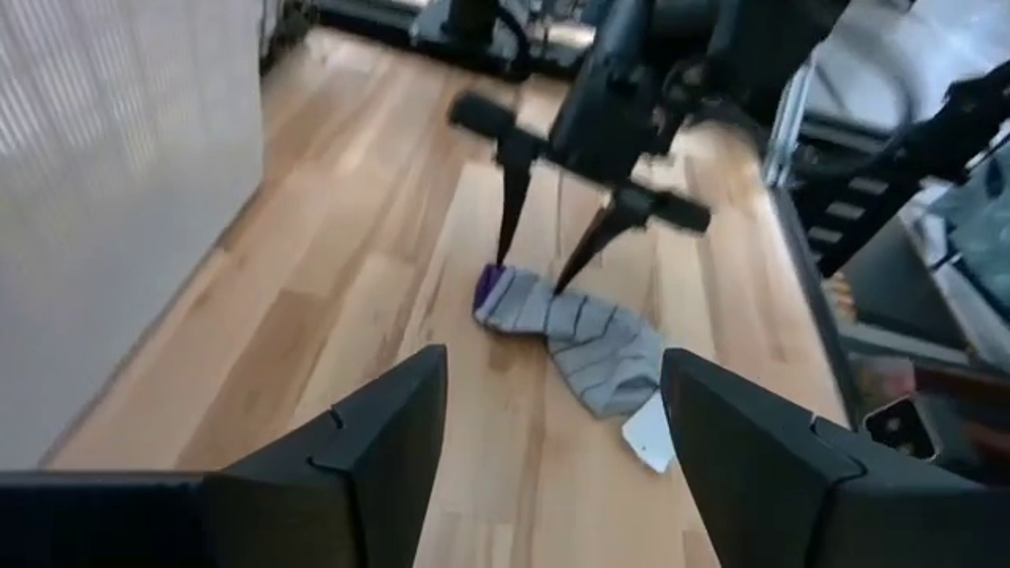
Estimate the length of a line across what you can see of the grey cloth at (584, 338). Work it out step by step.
Physical size ~ 13.3 cm
Endpoints: (502, 273), (652, 393)
Apparent size = sqrt((652 - 502)**2 + (393 - 273)**2) = 192 px
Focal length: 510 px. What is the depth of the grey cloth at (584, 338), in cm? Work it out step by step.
Depth = focal length * physical size / apparent size = 510 * 13.3 / 192 = 35.3 cm
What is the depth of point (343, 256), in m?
0.37
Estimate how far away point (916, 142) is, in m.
0.64
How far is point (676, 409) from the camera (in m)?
0.10
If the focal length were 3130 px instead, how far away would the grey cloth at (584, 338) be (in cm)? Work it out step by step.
Depth = focal length * physical size / apparent size = 3130 * 13.3 / 192 = 216.8 cm
